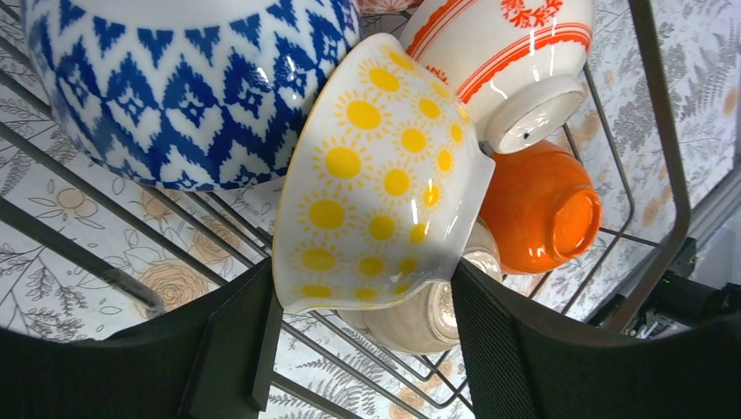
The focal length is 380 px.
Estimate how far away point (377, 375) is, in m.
0.321
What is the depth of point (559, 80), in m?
0.174
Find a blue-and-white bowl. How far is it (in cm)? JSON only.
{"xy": [183, 80], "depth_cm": 9.9}
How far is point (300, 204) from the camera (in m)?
0.112
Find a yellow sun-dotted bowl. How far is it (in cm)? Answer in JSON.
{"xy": [390, 170], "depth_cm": 11.4}
